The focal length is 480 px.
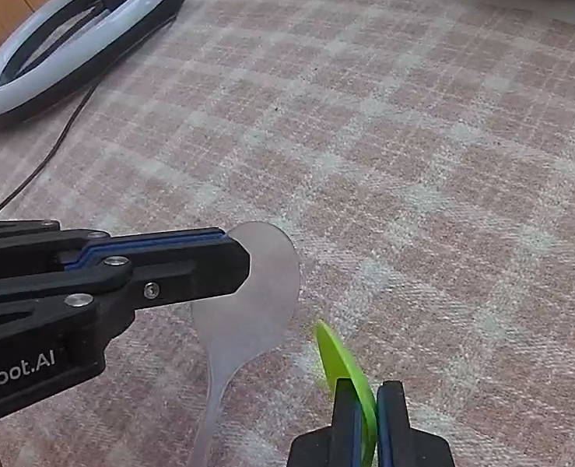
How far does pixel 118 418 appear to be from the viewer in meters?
0.18

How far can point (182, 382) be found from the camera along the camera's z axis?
0.18m

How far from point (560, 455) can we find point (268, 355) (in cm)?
10.9

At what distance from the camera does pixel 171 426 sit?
0.17m

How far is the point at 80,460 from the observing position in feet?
0.59

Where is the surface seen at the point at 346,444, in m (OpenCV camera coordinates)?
(0.011, 0.042, 0.089)

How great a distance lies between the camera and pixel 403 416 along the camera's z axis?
99 millimetres

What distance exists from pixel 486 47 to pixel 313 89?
0.10 metres

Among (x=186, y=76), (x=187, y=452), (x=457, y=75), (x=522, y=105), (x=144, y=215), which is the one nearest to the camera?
(x=187, y=452)

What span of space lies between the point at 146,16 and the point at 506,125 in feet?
0.96

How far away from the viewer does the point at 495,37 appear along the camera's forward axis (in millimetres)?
229

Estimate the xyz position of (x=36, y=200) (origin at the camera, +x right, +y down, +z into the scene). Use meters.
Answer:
(-0.173, -0.025, 0.295)

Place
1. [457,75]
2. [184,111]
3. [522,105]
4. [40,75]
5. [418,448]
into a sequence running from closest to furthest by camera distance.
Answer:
[418,448] < [522,105] < [457,75] < [184,111] < [40,75]

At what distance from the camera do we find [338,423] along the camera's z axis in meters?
0.10

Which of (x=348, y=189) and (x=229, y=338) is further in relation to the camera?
(x=348, y=189)

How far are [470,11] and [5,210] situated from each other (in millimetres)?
337

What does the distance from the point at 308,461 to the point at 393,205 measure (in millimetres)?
125

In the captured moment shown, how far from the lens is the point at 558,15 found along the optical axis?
0.23 metres

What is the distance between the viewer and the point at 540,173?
17.6 centimetres

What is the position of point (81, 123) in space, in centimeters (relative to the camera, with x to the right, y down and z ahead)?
(-15.4, -8.2, 32.5)

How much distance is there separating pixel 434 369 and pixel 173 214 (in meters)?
0.15

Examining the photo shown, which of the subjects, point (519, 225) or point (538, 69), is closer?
point (519, 225)

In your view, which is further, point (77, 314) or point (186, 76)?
point (186, 76)
